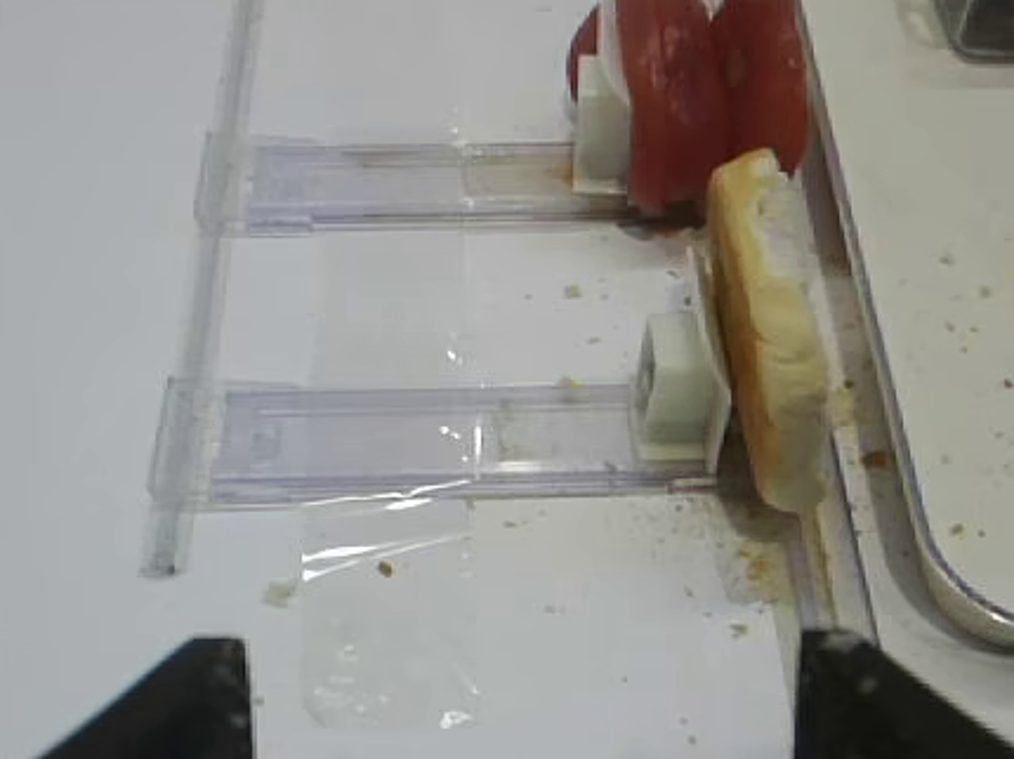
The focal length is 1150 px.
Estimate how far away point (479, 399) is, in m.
0.34
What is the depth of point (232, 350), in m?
0.34
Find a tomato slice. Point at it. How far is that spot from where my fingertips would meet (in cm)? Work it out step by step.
Where the fingertips would meet: at (526, 712), depth ≈ 12.1 cm
Tomato slice: at (758, 41), depth ≈ 34.0 cm
Forward = object depth - fingertip depth = 34.0 - 12.1 = 21.9 cm
Right of the fingertips ≈ 7.0 cm
Down from the fingertips ≈ -14.7 cm
Total distance = √(forward² + right² + down²) = √(21.9² + 7.0² + (-14.7)²) = 27.3 cm
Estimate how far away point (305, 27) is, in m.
0.43
